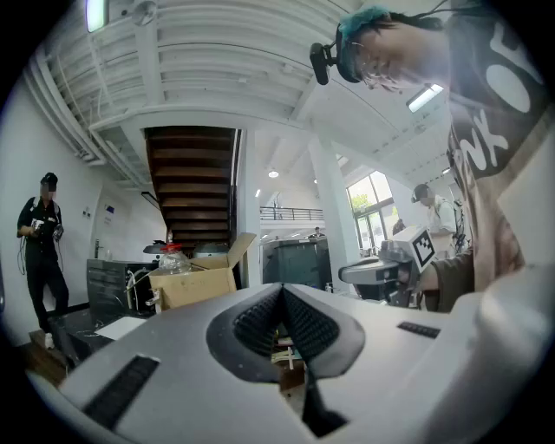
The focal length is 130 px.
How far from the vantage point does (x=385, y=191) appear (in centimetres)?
522.7

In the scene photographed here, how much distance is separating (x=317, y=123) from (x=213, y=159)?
1.600 m

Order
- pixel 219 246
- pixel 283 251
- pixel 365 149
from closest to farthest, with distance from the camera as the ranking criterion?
1. pixel 283 251
2. pixel 219 246
3. pixel 365 149

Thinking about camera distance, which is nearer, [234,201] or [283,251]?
[283,251]

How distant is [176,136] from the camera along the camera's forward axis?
1285mm

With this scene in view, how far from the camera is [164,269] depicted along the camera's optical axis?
74.5 centimetres

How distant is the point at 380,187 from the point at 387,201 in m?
0.811

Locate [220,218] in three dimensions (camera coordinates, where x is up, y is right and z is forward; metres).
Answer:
(0.062, -1.096, 2.348)

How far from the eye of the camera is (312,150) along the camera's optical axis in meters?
1.616

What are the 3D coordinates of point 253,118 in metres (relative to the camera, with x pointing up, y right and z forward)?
(1.175, -0.286, 1.252)

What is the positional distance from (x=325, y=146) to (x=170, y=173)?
223.3cm

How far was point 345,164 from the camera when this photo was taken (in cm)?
559.5

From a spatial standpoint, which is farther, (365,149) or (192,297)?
(365,149)

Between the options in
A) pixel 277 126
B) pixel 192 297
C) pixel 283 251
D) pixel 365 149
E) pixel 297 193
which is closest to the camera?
pixel 192 297

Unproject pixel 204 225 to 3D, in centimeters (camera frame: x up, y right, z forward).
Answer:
(-9.0, -147.0, 237.7)

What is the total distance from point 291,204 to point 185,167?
5205mm

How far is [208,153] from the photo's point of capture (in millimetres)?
1622

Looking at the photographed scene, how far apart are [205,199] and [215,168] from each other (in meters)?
0.596

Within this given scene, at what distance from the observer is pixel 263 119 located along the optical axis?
1281mm

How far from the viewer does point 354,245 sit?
3.932ft

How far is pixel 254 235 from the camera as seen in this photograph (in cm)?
85.3

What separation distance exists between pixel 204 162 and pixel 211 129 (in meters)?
0.483

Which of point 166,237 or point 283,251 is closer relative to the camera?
point 283,251
